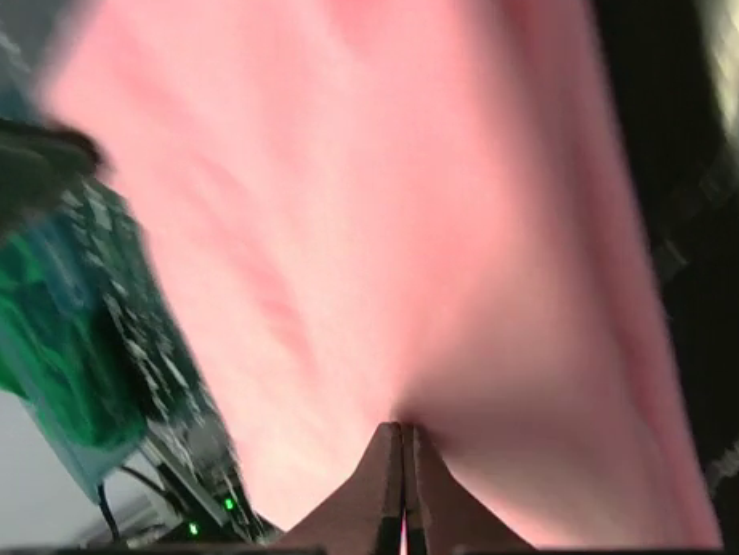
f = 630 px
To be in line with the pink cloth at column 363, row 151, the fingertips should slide 8 mm to the left.
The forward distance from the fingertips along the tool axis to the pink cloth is 33 mm.
